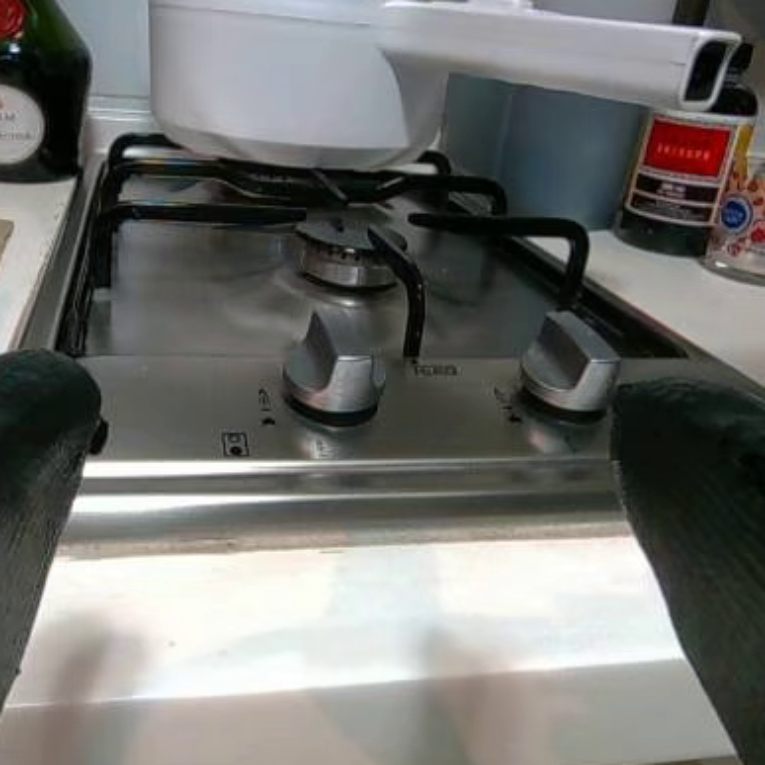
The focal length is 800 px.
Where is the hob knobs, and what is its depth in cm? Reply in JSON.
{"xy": [335, 376], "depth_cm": 23.0}
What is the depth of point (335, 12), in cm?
41.8
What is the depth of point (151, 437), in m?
0.23
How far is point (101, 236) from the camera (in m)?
0.35
